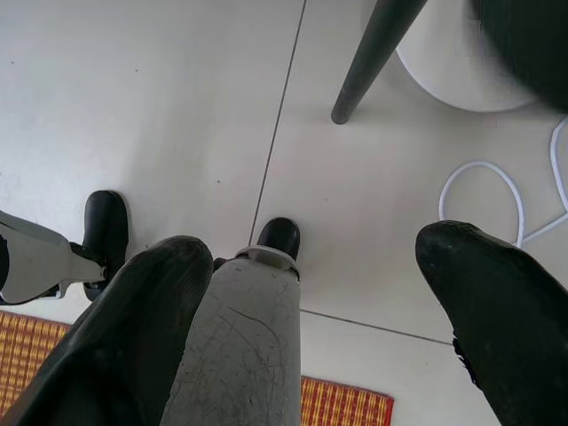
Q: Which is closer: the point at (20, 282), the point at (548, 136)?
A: point at (20, 282)
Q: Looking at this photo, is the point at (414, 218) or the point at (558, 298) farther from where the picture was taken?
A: point at (414, 218)
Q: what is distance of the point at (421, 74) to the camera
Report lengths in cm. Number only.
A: 56.3
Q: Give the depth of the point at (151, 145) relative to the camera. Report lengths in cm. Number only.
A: 60.4
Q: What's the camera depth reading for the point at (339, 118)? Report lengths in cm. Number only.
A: 56.0
